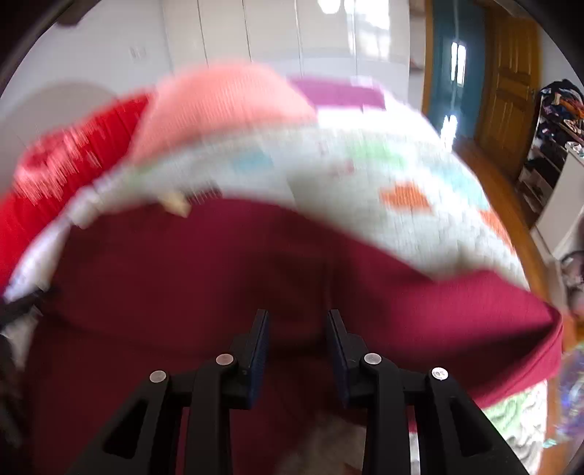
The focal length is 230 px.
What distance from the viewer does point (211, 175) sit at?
297 mm

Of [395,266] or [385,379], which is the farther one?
[395,266]

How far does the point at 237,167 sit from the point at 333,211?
0.170 m

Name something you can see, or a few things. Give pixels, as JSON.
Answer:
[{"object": "wooden door", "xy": [511, 84]}]

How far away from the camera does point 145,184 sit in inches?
12.82

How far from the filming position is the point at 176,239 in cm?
20.7

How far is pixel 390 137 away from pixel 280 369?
0.403 meters

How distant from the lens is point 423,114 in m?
1.857

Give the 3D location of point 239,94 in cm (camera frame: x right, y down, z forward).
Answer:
(-10.8, -32.8, 35.5)

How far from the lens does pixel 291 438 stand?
3.75 inches

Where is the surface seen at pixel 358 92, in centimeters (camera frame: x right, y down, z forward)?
(20.5, -52.2, 54.7)

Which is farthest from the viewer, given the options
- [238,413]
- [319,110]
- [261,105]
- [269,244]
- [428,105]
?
[428,105]

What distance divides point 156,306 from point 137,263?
0.066 metres

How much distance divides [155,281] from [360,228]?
0.624 feet

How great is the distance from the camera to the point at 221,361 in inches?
2.89

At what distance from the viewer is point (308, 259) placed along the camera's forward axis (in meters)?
0.161

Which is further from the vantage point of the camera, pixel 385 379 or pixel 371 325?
pixel 371 325

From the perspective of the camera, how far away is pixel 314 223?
0.627 ft
